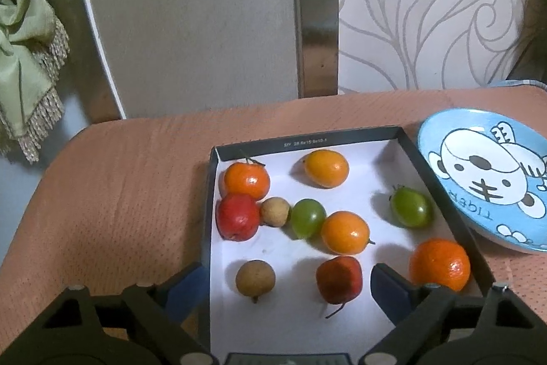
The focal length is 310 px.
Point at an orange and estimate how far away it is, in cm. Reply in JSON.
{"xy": [441, 262], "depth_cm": 16.8}
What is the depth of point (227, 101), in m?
0.434
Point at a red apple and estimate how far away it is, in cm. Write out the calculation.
Location: (237, 213)
Edges: (237, 193), (237, 241)
Size in pixels = 241 - 193 = 48 px
True size ≈ 3.5 cm
Distance = focal length * true size / size in pixels = 310 * 3.5 / 48 = 22.6 cm
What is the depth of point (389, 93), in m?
0.392
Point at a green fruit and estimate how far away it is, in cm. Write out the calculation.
Location: (307, 217)
Edges: (292, 228), (322, 206)
Size in pixels = sqrt((322 - 292)^2 + (228 - 206)^2) = 37 px
True size ≈ 2.7 cm
Distance = focal length * true size / size in pixels = 310 * 2.7 / 37 = 22.6 cm
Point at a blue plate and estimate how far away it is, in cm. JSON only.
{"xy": [518, 192], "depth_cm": 24.9}
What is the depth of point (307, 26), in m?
0.363
